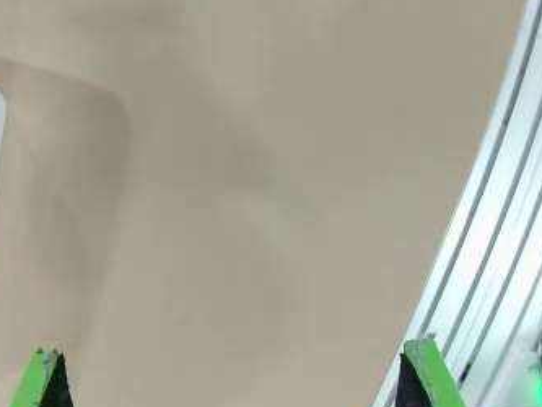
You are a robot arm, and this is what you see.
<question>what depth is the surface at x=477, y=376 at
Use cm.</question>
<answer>56.2 cm</answer>
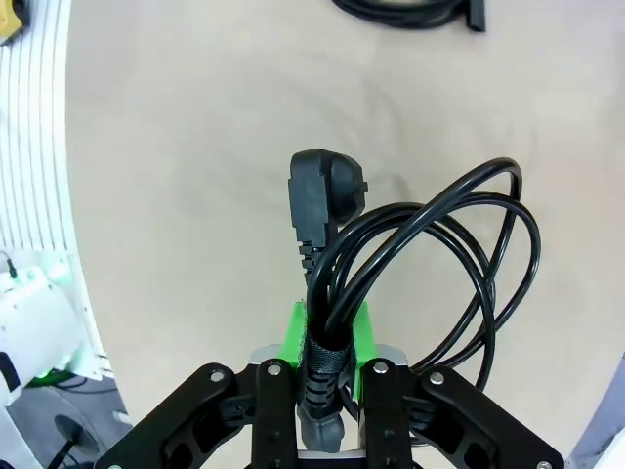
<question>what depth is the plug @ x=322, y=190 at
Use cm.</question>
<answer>14.2 cm</answer>
